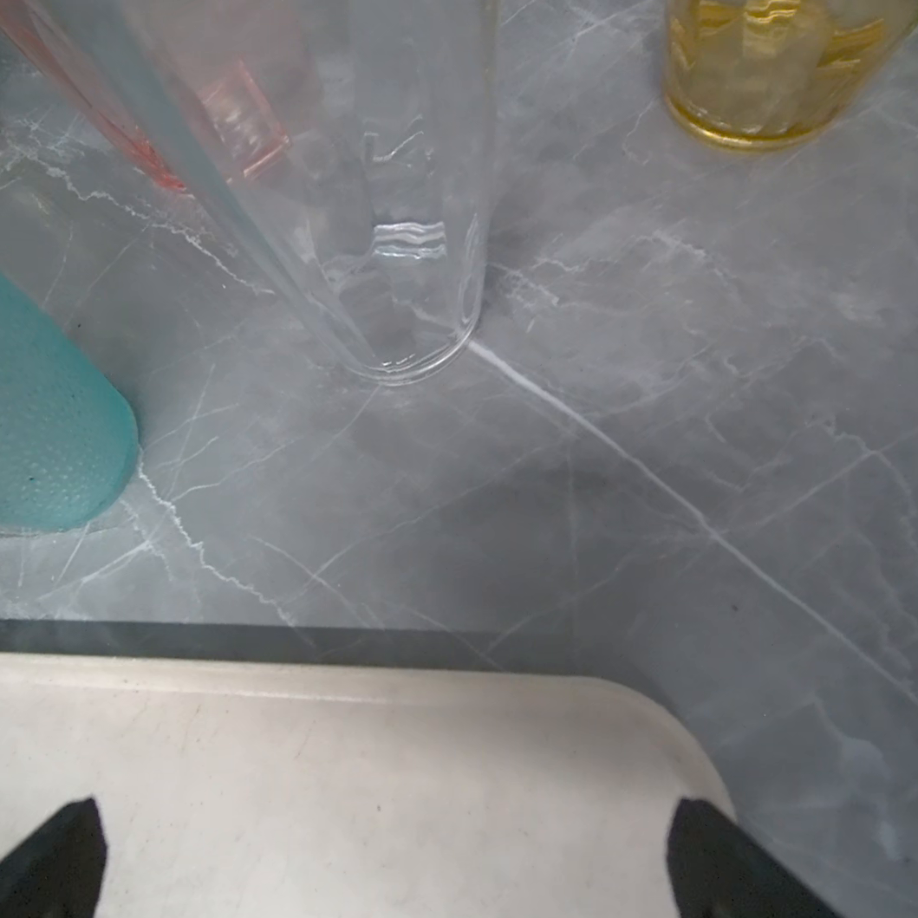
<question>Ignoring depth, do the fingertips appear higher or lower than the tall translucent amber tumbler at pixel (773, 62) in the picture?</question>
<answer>lower</answer>
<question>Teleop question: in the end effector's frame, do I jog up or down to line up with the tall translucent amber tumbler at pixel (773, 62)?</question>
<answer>up</answer>
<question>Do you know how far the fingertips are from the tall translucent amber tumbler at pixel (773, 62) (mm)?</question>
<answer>219</answer>
